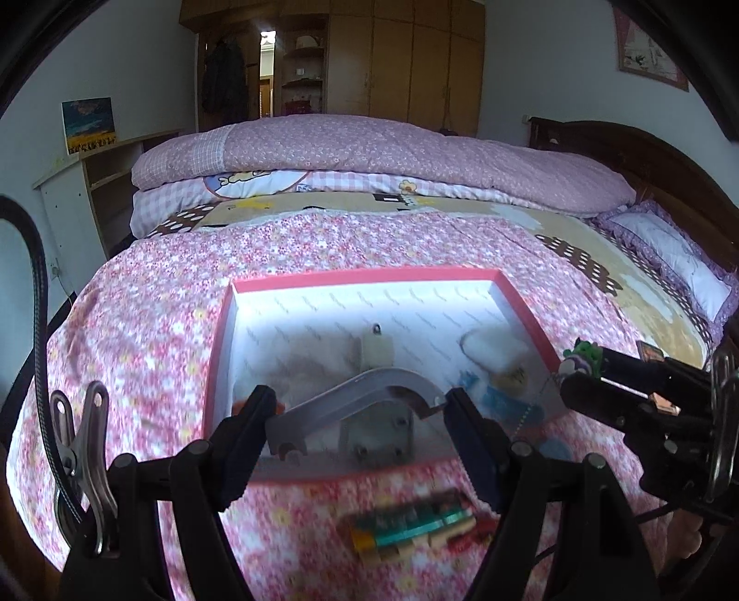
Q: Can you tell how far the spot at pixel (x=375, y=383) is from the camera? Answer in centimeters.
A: ~10.8 cm
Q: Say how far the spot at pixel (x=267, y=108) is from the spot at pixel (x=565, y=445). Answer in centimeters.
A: ~342.0 cm
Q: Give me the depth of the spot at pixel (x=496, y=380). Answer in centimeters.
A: ~21.0 cm
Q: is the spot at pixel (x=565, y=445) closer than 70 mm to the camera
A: no
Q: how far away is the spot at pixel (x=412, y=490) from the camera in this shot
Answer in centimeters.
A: ~16.0 cm
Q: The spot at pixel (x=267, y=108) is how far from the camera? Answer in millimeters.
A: ~2365 mm
